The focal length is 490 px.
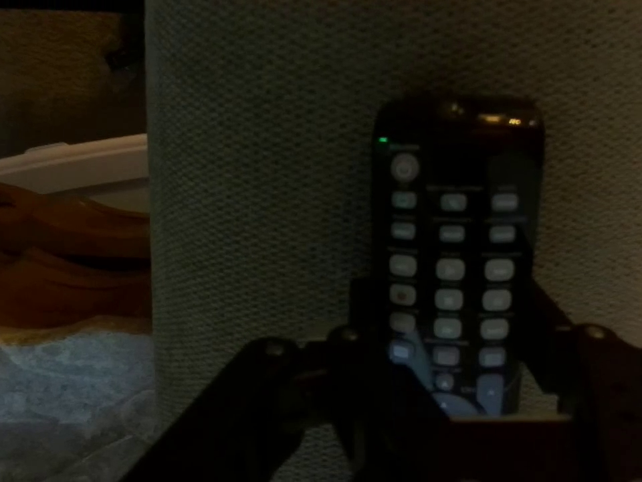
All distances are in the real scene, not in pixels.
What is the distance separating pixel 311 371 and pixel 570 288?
0.12m

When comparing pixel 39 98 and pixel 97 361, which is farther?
pixel 39 98

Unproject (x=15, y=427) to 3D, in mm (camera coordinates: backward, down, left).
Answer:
(-363, 132, 216)

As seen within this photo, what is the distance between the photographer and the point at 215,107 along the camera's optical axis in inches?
6.99

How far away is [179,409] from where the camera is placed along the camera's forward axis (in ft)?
0.77

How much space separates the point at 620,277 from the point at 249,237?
15.2 cm

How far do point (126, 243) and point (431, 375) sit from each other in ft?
1.29

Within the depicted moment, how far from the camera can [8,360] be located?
346 millimetres

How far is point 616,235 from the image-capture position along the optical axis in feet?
0.61

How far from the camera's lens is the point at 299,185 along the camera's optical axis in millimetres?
173

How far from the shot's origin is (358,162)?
166mm

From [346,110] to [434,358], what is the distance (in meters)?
0.09

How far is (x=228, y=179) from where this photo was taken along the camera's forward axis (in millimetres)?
182

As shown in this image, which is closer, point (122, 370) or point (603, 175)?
point (603, 175)

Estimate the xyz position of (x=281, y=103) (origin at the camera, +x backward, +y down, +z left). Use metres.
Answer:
(-0.166, -0.046, 0.013)

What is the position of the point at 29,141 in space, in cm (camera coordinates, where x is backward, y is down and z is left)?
(-84.7, -16.4, 48.0)

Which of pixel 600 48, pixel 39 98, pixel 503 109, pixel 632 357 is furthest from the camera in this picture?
pixel 39 98

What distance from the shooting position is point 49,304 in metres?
0.41

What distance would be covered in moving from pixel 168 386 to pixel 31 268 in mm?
280

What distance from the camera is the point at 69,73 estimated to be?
0.81 metres

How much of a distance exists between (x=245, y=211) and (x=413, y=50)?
0.08m

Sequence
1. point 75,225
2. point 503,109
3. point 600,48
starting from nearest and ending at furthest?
point 503,109
point 600,48
point 75,225

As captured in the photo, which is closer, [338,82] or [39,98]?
[338,82]
